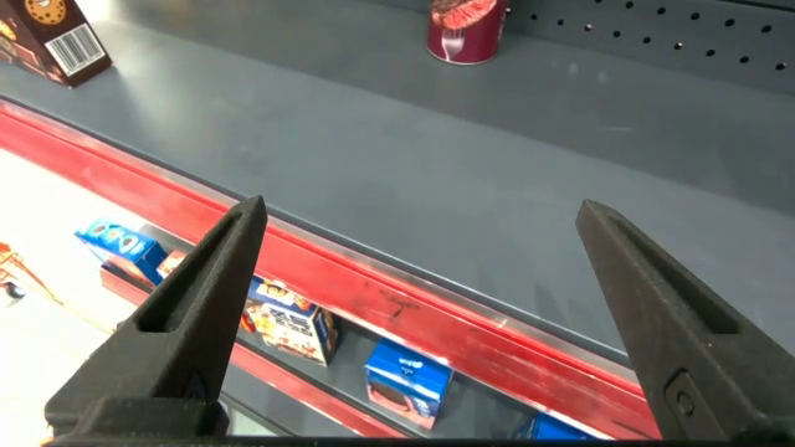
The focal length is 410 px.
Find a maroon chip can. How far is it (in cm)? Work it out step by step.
Location: (465, 29)
Edge pixels: (429, 32), (501, 32)
Span in the image = 501 - 429 = 72 px
Physical span ~ 6.3 cm
Distance from the camera = focal length * physical span / span in the image = 410 * 6.3 / 72 = 35.9 cm
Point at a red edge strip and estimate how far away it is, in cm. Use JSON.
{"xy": [544, 378], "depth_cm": 20.6}
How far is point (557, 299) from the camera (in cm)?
22.2
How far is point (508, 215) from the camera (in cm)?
26.0
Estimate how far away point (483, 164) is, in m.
0.29
